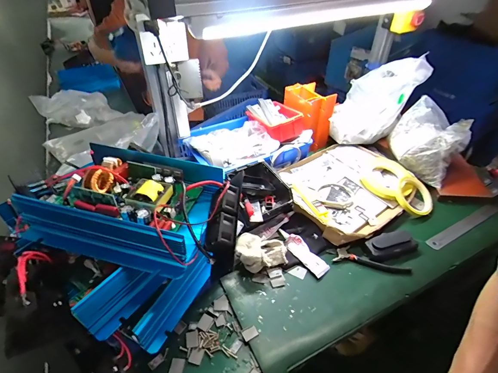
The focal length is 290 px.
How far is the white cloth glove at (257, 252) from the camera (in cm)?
54.6
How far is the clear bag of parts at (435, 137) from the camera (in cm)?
74.2
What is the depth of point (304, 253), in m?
0.564
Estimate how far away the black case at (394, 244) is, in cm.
57.6
